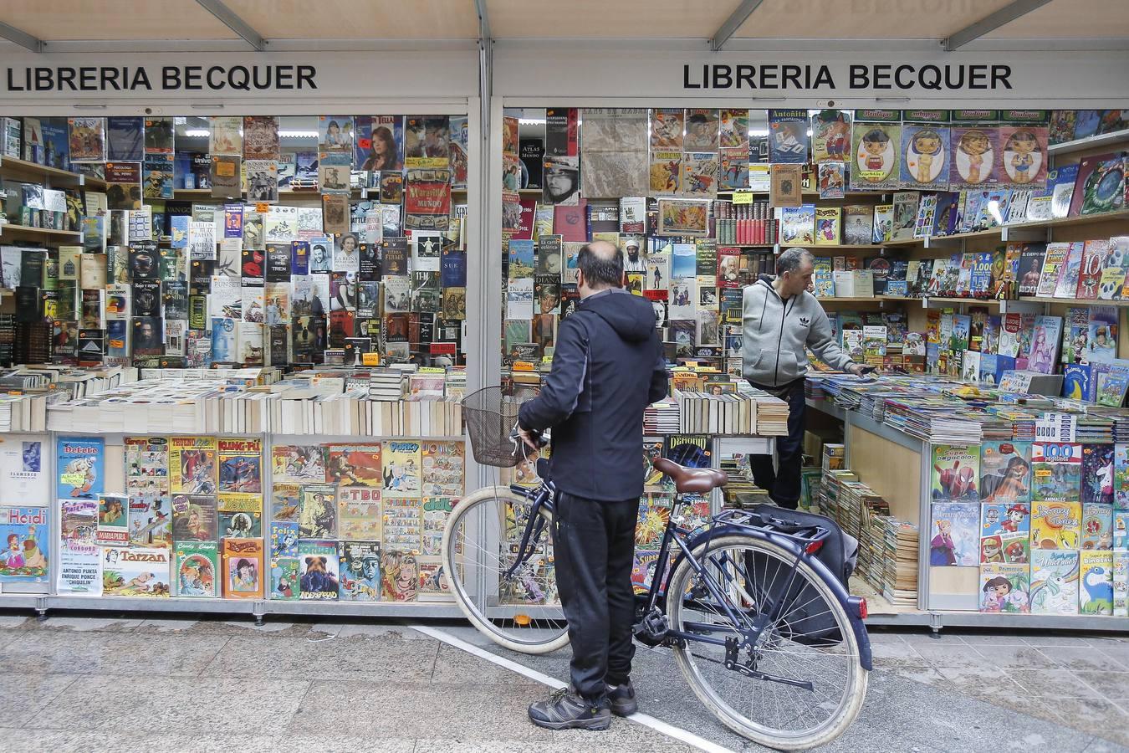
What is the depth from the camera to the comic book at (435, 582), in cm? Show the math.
Edge pixels: (435, 556), (435, 601)
Actual span parallel to the image plane: about 20.9 cm
Apparent span = 601 - 556 = 45 px
Focal length: about 950 px
Distance from the camera = focal length * actual span / apparent span = 950 * 20.9 / 45 = 441.2 cm
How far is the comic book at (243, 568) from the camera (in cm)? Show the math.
Edge pixels: (243, 538), (243, 598)
Actual span parallel to the image plane: about 27.9 cm
Apparent span = 598 - 538 = 60 px
Distance from the camera = focal length * actual span / apparent span = 950 * 27.9 / 60 = 441.8 cm
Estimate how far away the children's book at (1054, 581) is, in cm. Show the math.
Edge pixels: (1054, 550), (1054, 614)
Actual span parallel to the image plane: about 29.4 cm
Apparent span = 614 - 550 = 64 px
Distance from the camera = focal length * actual span / apparent span = 950 * 29.4 / 64 = 436.4 cm
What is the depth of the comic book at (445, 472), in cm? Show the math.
Edge pixels: (443, 440), (443, 496)
Actual span parallel to the image plane: about 26.0 cm
Apparent span = 496 - 440 = 56 px
Distance from the camera = focal length * actual span / apparent span = 950 * 26.0 / 56 = 441.1 cm
